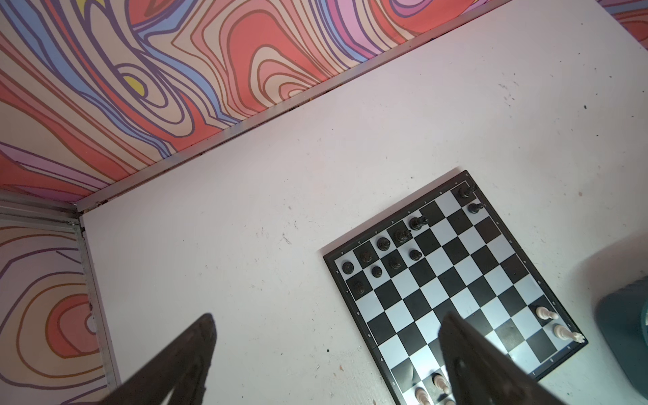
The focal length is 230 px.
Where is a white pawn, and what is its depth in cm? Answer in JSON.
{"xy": [442, 384], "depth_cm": 31.2}
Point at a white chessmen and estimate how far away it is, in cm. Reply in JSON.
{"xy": [561, 331], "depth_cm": 32.2}
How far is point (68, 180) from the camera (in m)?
0.382
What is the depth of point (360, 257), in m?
0.359
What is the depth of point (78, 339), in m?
0.370
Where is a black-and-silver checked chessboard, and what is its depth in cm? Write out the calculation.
Pixel: (476, 276)
Edges: (372, 353), (528, 258)
Apparent span = √((528 − 372)² + (353 − 258)²) = 183 px
Physical span ≈ 27.7 cm
Depth = focal length × physical span / apparent span = 230 × 27.7 / 183 = 34.8 cm
